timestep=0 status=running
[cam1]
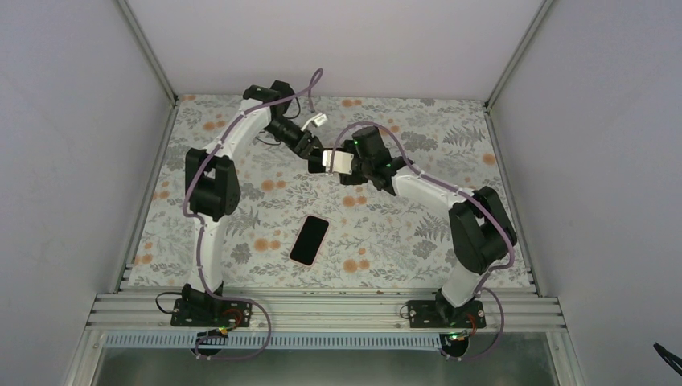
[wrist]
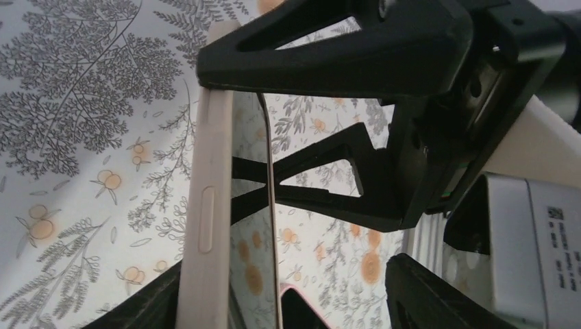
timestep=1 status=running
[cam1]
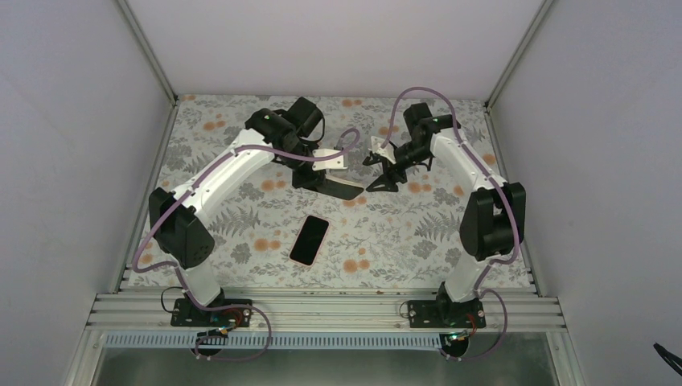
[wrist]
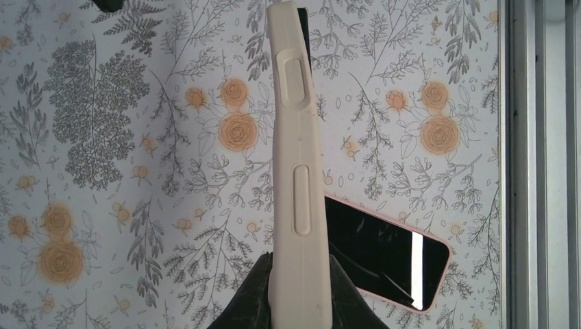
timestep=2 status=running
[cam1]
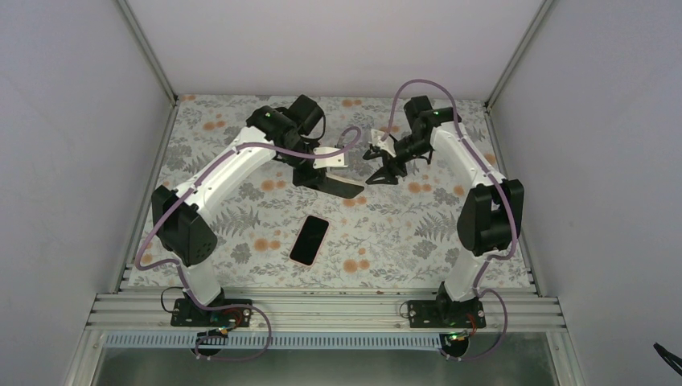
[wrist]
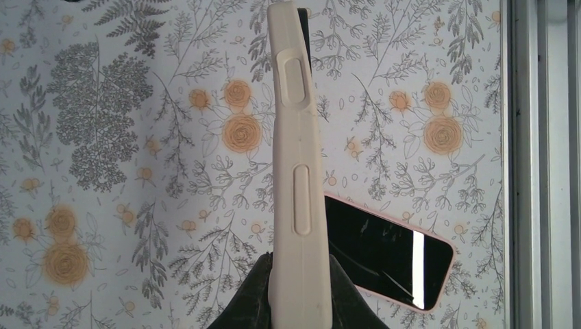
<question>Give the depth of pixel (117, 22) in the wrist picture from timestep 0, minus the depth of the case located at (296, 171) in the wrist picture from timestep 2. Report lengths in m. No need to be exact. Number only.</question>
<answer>0.15</answer>
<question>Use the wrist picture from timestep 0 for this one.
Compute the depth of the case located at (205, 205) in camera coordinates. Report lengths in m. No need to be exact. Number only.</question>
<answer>0.08</answer>
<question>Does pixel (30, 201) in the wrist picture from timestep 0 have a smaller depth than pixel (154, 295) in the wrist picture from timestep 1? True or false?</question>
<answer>True.</answer>
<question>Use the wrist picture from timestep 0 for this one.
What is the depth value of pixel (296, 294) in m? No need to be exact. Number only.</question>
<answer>0.28</answer>
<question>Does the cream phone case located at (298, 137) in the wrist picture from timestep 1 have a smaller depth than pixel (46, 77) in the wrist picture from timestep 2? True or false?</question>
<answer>True.</answer>
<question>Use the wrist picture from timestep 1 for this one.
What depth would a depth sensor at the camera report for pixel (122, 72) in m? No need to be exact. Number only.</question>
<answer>0.30</answer>
